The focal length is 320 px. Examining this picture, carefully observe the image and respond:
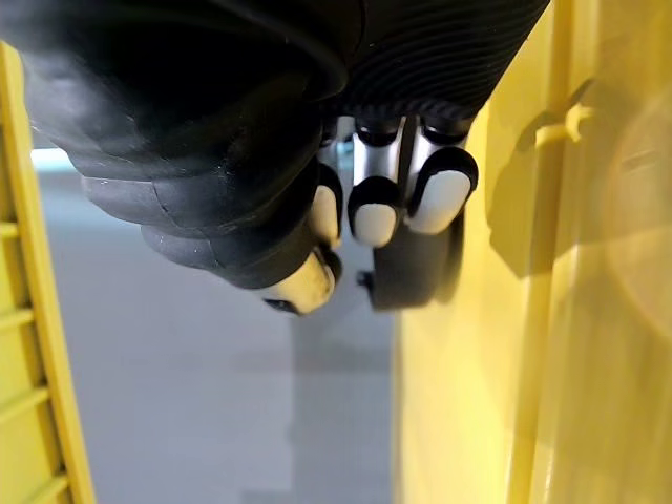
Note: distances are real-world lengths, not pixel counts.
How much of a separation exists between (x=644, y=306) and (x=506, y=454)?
0.286 feet

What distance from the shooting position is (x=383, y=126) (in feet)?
0.38

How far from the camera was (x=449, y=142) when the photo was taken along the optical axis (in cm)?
11.1

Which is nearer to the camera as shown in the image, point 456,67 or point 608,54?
point 456,67

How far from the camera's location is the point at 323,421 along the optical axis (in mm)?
688

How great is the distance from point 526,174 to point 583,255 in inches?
1.54

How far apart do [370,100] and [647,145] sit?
0.10m

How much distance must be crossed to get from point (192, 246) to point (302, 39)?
4.7cm

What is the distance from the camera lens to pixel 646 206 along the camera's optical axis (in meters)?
0.11

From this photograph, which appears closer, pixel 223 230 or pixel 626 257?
pixel 223 230

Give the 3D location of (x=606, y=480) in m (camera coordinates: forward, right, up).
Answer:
(0.123, 0.110, -0.086)

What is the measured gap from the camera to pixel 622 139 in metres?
0.11

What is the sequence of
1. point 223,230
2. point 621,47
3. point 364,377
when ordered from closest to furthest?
point 223,230
point 621,47
point 364,377

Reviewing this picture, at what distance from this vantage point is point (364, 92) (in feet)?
0.29

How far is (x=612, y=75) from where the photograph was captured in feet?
0.36

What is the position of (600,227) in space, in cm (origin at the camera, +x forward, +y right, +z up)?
(12.0, 10.3, 1.4)

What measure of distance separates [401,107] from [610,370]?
0.13 meters

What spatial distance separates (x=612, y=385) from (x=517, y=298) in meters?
0.05

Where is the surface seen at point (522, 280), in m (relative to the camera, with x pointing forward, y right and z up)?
(0.138, 0.084, -0.007)

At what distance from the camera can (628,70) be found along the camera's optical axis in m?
0.11

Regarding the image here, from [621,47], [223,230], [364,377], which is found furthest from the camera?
[364,377]

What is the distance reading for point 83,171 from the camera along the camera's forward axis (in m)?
0.06

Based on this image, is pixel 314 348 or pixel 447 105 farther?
pixel 314 348
